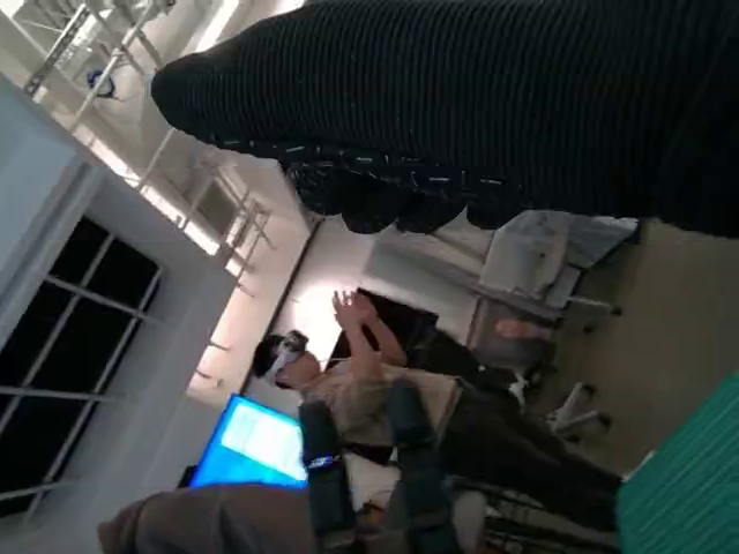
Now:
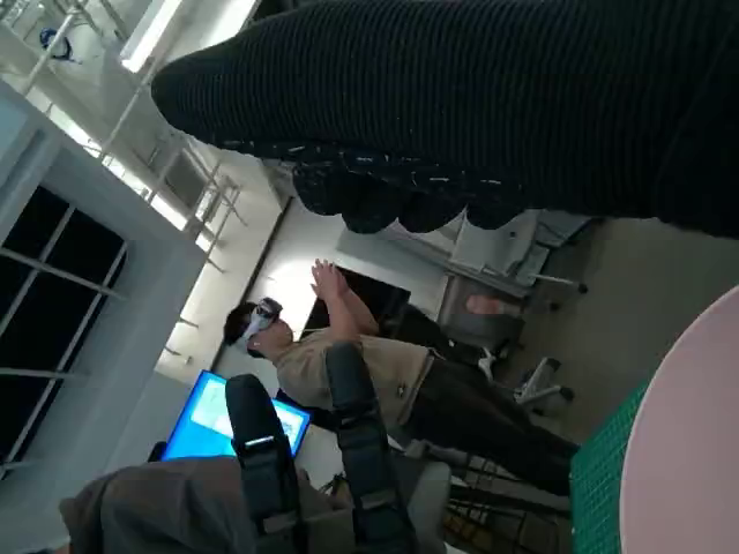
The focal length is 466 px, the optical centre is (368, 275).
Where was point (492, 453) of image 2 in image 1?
[528, 482]
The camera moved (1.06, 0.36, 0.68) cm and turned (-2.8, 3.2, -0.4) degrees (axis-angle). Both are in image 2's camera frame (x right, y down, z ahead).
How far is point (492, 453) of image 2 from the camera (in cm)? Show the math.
Match in image 1: (528, 482)
Lens distortion: small
With the camera's turn undone = (528, 482) rotated by (2.8, -3.2, 0.4) degrees = (495, 453)
Parallax in x = 495 - 492 = 3 px, too small to triangulate
Estimated depth ≈ 126.7 cm
